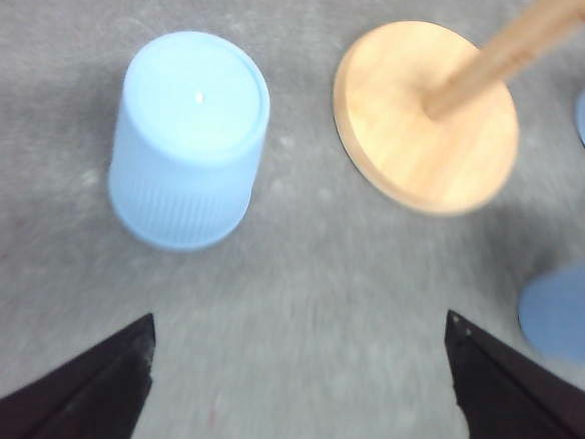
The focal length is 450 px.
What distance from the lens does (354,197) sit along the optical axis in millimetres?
318

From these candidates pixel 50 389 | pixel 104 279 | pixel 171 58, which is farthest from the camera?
pixel 104 279

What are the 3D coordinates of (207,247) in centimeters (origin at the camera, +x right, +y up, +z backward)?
(-5.2, -1.7, -28.3)

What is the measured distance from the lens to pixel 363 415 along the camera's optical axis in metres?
0.28

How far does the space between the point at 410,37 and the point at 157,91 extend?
24.0cm

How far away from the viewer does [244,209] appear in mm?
289

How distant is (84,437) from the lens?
0.300 ft

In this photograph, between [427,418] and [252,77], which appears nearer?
[252,77]

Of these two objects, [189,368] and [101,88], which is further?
[101,88]

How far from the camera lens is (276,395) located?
27.2 centimetres

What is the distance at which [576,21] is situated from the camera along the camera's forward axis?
8.80 inches

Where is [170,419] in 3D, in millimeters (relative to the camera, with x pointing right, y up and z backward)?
(-67, -110, -254)

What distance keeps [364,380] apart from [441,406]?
0.06 meters

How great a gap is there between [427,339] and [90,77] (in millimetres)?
276

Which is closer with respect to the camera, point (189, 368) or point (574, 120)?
point (189, 368)

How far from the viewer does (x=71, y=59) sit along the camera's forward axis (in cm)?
28.8

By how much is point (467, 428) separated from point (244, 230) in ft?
0.65

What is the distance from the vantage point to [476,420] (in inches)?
4.25

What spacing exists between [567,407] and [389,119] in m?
0.27

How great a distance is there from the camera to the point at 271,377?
274 millimetres

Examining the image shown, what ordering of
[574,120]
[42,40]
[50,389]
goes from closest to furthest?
[50,389]
[42,40]
[574,120]

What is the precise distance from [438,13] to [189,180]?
0.966ft

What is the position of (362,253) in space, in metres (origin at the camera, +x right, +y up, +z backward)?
(0.048, -0.023, -0.310)
